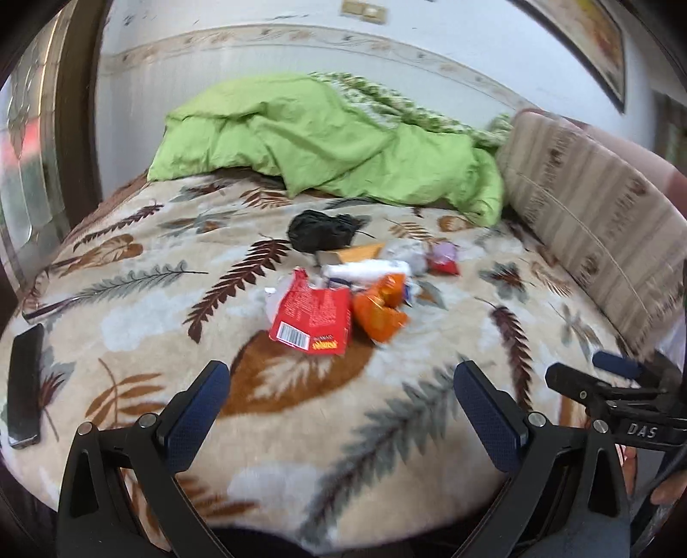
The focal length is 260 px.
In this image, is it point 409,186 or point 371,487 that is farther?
point 409,186

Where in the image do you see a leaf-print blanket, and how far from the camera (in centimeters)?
(129, 309), 23.8 centimeters

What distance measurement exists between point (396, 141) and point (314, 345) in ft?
2.216

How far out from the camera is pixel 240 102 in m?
0.515

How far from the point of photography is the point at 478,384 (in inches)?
3.51

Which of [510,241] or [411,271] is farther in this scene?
[510,241]

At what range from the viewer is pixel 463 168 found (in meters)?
0.688

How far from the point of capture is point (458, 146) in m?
0.691

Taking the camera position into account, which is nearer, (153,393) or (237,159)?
(153,393)

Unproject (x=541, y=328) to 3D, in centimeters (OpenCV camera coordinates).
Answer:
(32.2, 6.9, 33.5)

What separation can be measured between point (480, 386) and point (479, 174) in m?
0.853

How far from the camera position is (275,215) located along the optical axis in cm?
49.1

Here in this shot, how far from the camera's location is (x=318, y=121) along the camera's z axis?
0.559 metres

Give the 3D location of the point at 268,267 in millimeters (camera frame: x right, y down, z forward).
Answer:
(-104, -26, 361)

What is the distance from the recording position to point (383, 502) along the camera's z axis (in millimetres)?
151

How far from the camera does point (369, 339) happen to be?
281mm

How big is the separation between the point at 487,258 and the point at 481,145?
21.42 inches

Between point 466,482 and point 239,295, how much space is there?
0.316 meters
